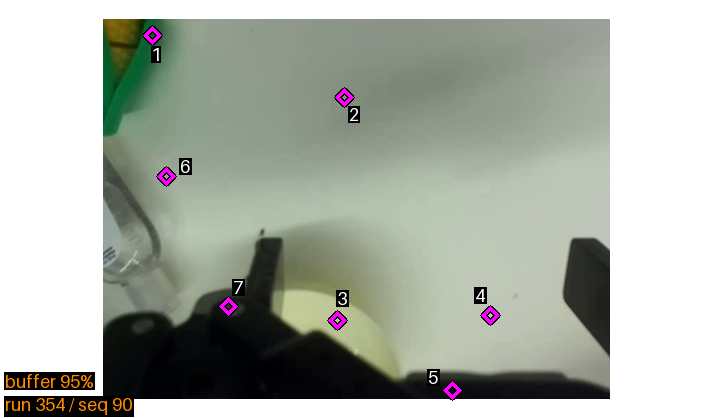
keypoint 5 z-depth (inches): 3.7
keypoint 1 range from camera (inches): 8.1
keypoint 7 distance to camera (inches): 4.5
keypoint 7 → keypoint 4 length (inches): 6.4
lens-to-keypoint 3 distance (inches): 9.5
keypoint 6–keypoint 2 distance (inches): 3.6
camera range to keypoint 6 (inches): 9.4
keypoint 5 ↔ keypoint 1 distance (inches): 7.1
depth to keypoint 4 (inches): 9.7
